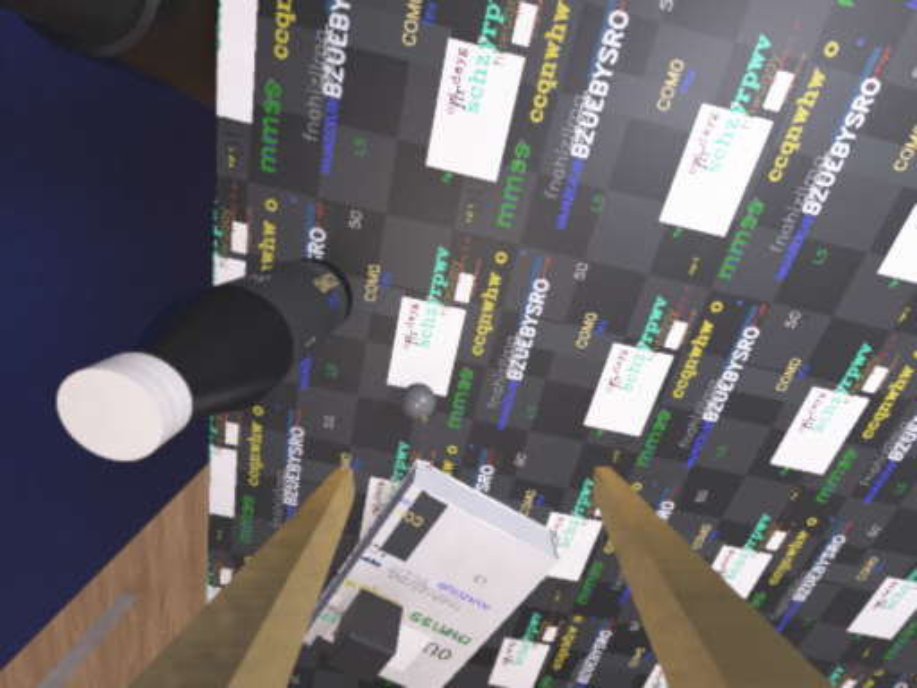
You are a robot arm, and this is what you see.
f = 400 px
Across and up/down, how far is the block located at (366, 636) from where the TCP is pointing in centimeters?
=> Jog 7.3 cm to the left and 21.9 cm down.
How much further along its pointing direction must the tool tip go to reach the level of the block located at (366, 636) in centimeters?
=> 11.6 cm from the fingertips.
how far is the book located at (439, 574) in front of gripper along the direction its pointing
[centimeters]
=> 15.0 cm ahead.
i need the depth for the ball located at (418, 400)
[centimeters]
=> That's 27.2 cm.
